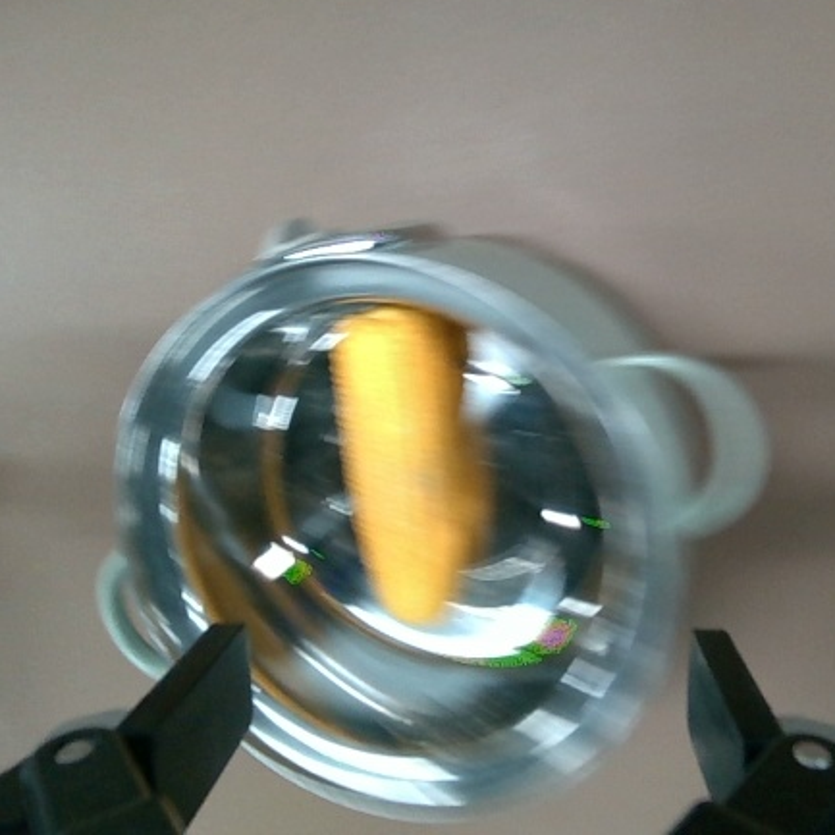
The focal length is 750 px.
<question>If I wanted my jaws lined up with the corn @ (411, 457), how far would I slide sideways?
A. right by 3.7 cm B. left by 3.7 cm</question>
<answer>B</answer>
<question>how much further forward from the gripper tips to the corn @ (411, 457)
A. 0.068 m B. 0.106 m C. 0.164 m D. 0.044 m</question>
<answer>C</answer>
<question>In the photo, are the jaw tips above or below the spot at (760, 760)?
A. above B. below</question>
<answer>A</answer>
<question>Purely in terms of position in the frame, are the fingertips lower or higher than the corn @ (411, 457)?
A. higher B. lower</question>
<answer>B</answer>
